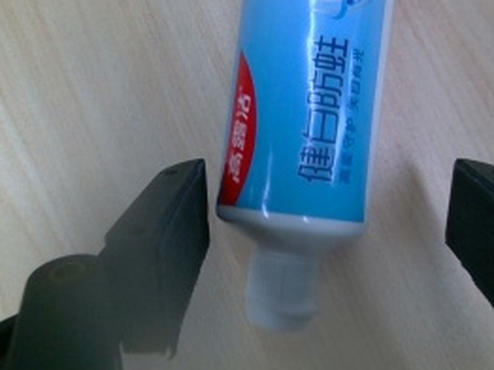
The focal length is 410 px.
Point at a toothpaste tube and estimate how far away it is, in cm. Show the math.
Pixel: (308, 125)
Opposite edges: (228, 119), (372, 137)
Size in the image = √((372 − 228)² + (137 − 119)²) = 145 px
Real size ≈ 3.3 cm
Depth = focal length × real size ÷ size in the image = 410 × 3.3 ÷ 145 = 9.3 cm
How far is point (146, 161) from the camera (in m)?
0.125
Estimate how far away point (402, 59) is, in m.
0.124
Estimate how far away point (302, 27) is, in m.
0.090
